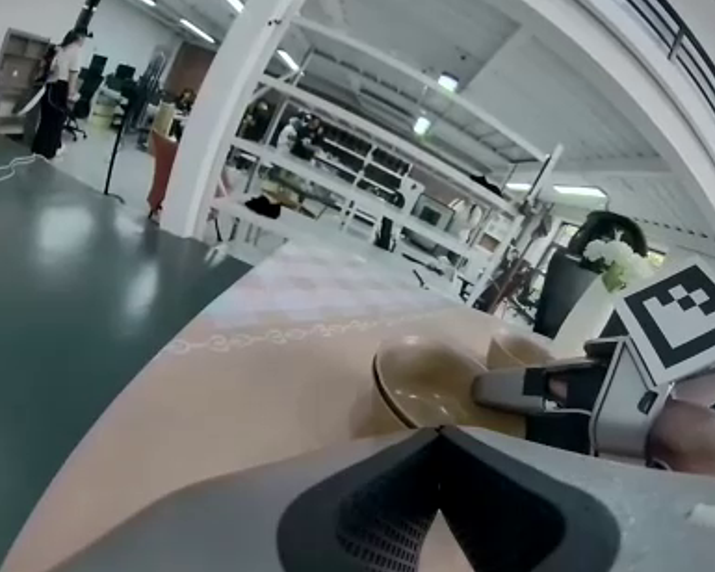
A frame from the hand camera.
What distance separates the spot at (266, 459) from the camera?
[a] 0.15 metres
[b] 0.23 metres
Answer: [a] 0.15 metres
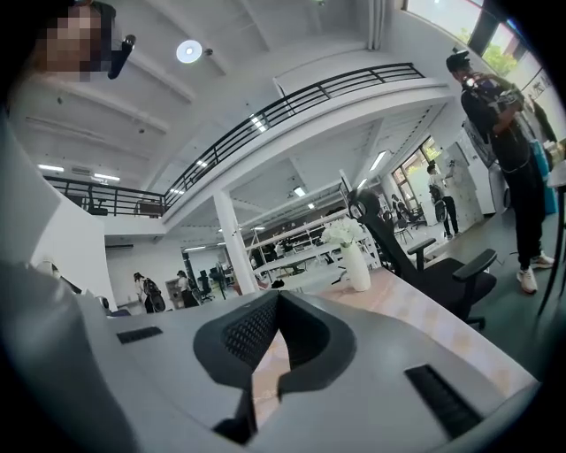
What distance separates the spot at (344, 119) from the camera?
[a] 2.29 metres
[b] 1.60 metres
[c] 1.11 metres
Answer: [b] 1.60 metres
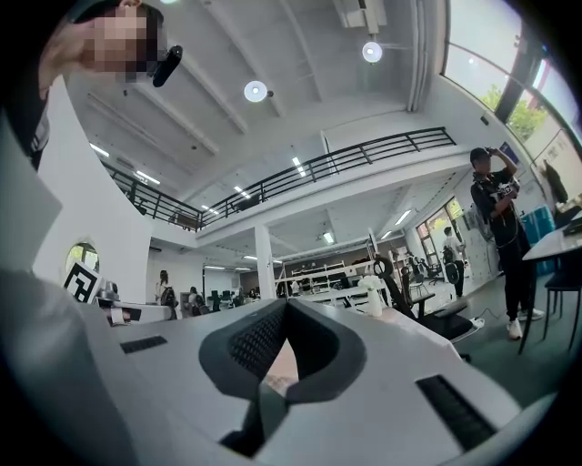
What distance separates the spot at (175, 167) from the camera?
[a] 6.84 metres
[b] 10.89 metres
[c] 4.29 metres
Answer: [c] 4.29 metres
